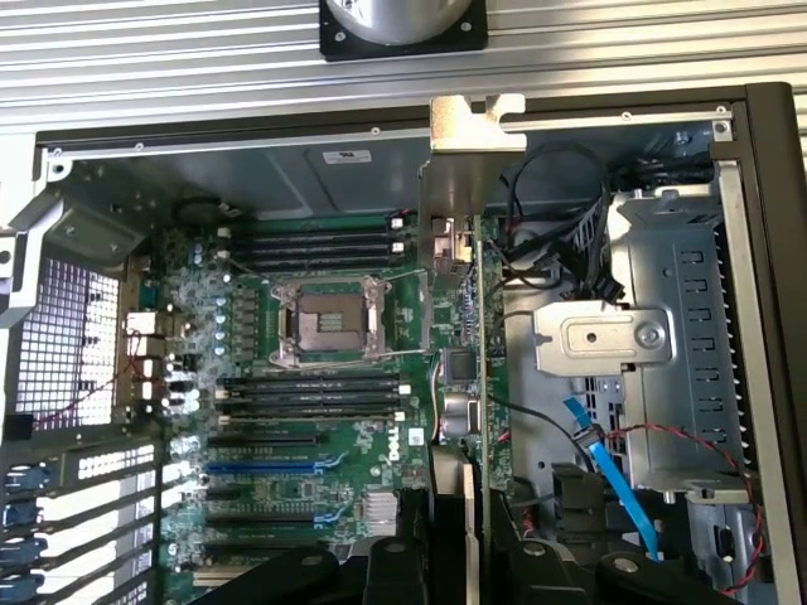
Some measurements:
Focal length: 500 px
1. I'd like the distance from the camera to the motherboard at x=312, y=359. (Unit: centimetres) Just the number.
41.0
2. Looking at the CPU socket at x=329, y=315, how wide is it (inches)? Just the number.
3.4
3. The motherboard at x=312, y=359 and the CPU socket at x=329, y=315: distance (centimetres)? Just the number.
3.9
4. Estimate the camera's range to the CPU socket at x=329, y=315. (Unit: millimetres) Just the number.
415
